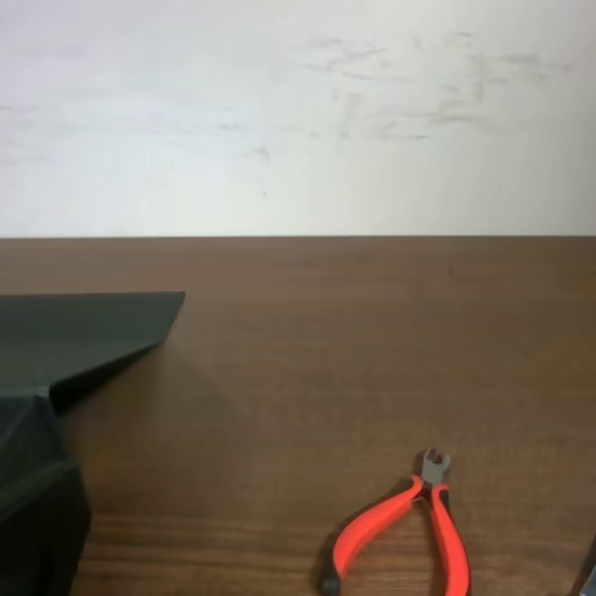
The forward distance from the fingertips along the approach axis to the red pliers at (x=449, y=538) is 123 mm.
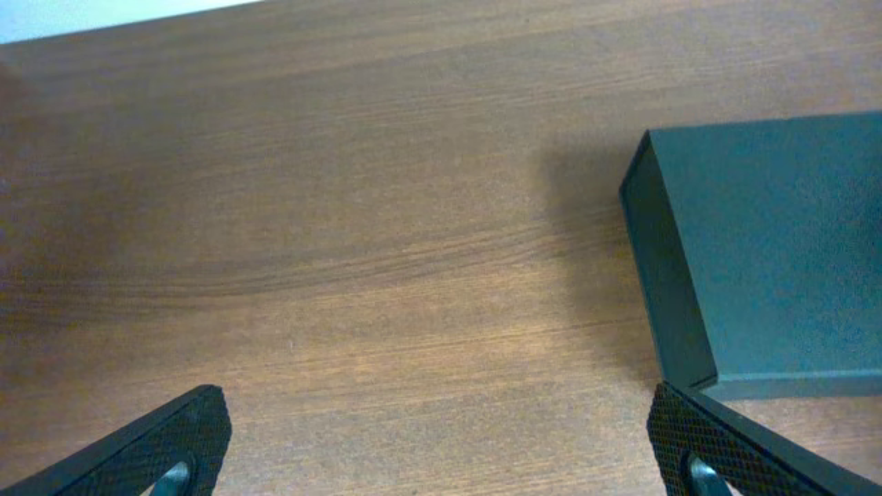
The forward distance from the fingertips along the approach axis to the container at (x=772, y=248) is 177 mm.
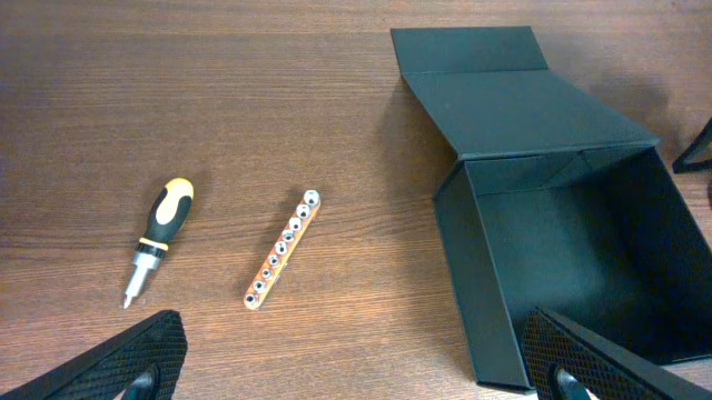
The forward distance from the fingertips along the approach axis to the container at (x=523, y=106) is 319 mm.
